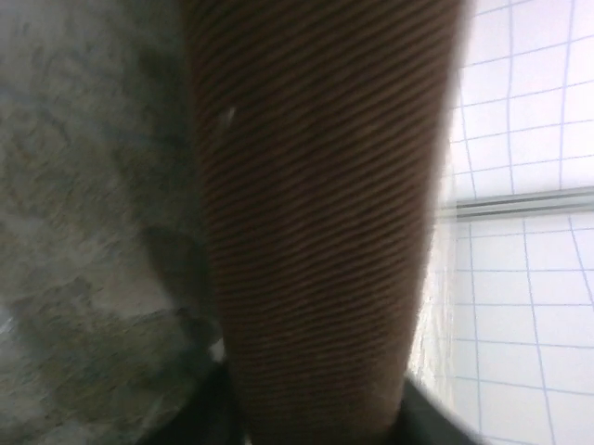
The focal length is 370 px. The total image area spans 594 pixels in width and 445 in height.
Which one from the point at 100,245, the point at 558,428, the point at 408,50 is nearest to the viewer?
the point at 408,50

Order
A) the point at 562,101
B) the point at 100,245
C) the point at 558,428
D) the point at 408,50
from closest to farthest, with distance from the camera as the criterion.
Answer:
the point at 408,50 → the point at 100,245 → the point at 558,428 → the point at 562,101

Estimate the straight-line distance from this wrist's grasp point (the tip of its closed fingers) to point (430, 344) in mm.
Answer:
303

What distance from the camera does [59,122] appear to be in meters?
0.07

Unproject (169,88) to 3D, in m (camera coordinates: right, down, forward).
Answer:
(-0.032, -0.033, 0.089)

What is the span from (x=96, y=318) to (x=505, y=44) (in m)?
0.67

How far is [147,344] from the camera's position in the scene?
7.7 cm

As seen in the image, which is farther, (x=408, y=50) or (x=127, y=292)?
(x=127, y=292)

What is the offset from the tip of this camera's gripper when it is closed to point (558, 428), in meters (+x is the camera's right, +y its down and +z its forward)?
(0.336, 0.235, 0.380)

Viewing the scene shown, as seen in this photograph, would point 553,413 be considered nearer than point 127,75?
No

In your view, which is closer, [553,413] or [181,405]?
[181,405]

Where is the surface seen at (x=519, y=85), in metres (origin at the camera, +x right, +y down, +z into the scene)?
(0.360, -0.228, 0.595)

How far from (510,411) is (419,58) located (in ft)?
1.99

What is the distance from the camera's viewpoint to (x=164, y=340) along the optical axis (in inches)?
3.20

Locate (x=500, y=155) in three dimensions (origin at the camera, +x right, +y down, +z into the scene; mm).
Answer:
(382, -131, 694)

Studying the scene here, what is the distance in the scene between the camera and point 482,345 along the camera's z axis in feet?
1.92

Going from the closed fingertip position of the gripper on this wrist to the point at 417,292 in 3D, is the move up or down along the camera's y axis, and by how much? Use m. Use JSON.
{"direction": "up", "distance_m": 0.023}

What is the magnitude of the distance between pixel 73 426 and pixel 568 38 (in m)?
0.71

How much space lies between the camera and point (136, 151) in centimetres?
7.9

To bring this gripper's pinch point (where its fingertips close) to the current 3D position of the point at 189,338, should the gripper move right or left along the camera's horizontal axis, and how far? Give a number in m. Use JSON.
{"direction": "left", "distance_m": 0.029}

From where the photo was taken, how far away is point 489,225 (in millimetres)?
755

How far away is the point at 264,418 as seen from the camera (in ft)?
0.23

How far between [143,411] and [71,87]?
0.07 metres

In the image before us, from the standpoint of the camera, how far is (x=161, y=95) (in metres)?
0.09

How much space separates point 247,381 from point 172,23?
87 millimetres

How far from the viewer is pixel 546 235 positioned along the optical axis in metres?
0.69

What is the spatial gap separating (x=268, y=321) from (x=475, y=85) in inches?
26.63
